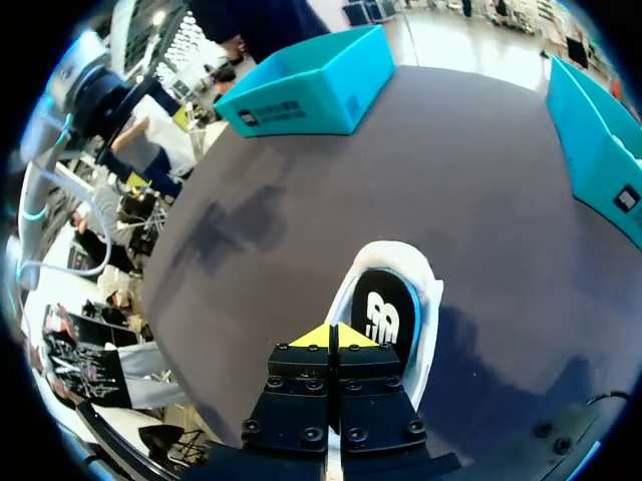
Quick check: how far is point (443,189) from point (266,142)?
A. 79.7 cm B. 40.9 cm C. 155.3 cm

B

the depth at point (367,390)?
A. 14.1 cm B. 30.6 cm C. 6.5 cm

C

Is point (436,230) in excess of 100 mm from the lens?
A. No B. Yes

B

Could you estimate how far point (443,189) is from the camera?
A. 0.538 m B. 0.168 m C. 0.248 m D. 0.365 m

C

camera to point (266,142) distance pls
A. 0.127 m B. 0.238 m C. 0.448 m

C

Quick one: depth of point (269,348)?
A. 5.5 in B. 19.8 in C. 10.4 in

C

